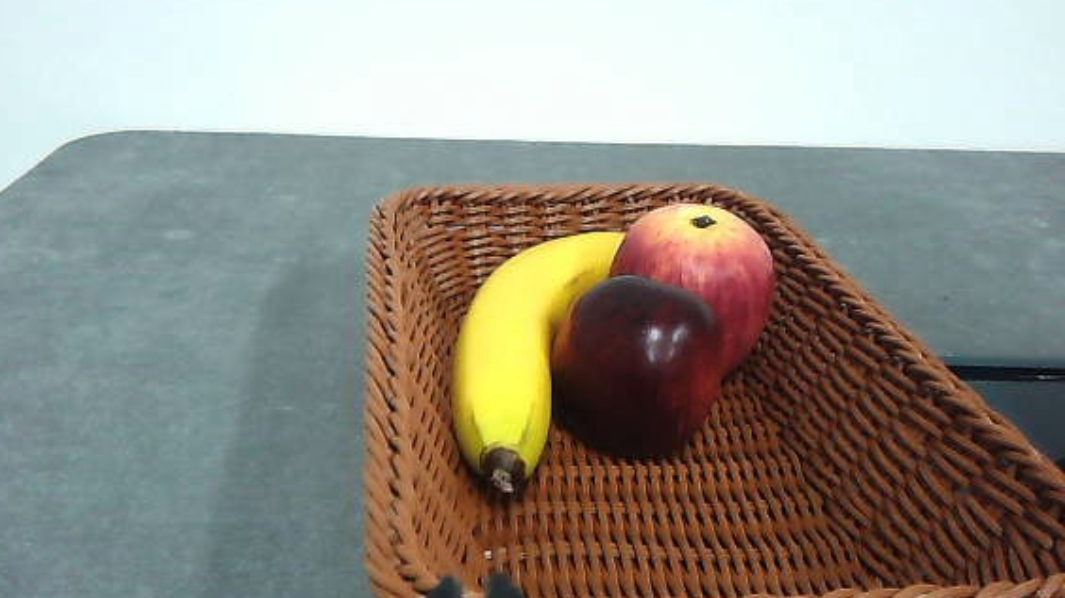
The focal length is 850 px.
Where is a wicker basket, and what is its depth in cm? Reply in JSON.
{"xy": [852, 531], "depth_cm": 29.4}
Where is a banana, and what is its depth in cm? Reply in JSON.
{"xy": [518, 310], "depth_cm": 34.2}
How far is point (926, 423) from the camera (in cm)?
28.0
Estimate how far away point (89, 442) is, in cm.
34.3
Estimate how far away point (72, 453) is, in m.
0.337
